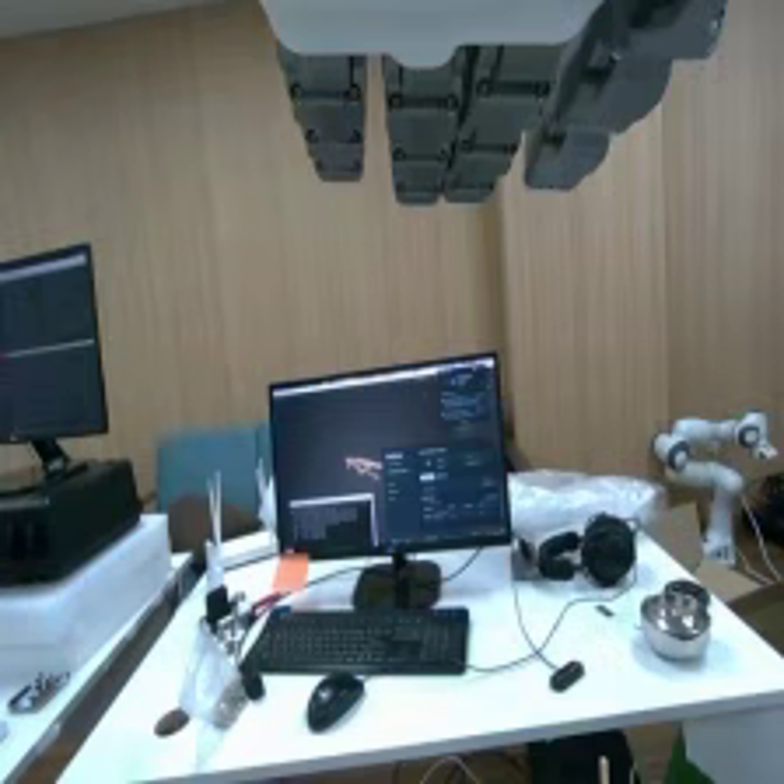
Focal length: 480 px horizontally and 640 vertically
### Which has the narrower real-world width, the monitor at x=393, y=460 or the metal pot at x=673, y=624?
The metal pot.

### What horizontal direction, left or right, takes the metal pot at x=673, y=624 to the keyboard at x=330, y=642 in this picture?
Left.

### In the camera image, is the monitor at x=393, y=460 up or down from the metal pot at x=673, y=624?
Up.

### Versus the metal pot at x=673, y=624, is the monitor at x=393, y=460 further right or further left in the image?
Left.

